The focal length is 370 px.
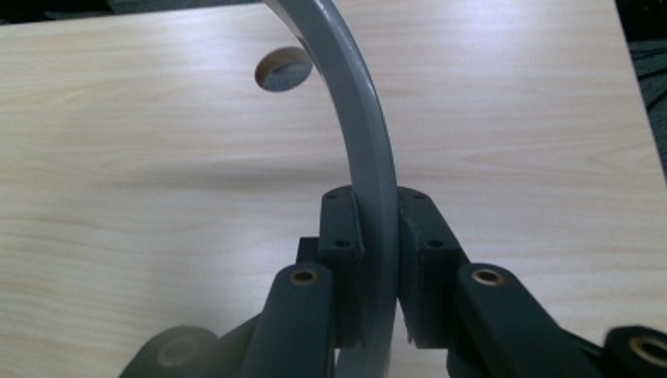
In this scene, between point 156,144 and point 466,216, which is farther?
point 156,144

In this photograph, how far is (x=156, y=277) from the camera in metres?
0.243

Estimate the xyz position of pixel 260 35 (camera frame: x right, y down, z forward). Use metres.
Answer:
(-0.064, -0.137, 0.332)

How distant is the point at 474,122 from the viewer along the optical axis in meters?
0.248

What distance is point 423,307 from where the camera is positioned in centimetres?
7.8

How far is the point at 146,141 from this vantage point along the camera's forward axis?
302mm

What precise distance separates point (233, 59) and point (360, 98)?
10.62 inches

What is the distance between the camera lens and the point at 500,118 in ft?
0.807

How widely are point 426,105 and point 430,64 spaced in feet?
0.128

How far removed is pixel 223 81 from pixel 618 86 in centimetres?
29.1

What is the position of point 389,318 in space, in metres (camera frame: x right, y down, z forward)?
(0.014, 0.032, 0.090)

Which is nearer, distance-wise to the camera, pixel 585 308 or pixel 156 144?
pixel 585 308

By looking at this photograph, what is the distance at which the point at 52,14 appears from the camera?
137.8 cm

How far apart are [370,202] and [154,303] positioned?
0.660ft

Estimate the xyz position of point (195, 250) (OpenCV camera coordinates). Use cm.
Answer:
(-9.1, 4.1, 24.7)

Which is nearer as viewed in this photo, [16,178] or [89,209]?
[89,209]

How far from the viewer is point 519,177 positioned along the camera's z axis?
225mm

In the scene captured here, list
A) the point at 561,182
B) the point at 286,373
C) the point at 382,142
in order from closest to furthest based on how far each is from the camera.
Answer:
the point at 286,373
the point at 382,142
the point at 561,182

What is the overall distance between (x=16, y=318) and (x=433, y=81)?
333 mm

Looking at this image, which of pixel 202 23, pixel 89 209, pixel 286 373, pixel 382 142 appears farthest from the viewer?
pixel 202 23

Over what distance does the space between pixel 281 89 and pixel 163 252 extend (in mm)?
151

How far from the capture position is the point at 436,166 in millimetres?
239

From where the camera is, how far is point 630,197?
207 mm
